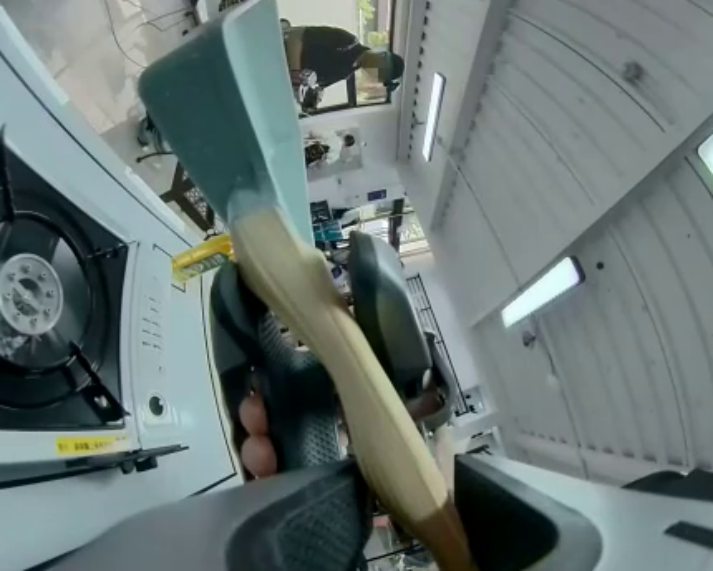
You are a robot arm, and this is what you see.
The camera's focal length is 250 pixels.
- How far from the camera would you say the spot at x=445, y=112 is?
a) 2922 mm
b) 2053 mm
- a
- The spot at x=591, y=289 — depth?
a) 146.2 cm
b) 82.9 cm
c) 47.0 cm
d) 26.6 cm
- a
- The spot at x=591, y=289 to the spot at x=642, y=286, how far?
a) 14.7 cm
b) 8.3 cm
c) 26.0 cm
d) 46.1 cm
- d
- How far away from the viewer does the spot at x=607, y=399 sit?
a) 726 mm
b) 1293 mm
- b
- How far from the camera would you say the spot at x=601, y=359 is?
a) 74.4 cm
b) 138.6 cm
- b
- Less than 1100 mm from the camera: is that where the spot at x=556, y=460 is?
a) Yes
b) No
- b
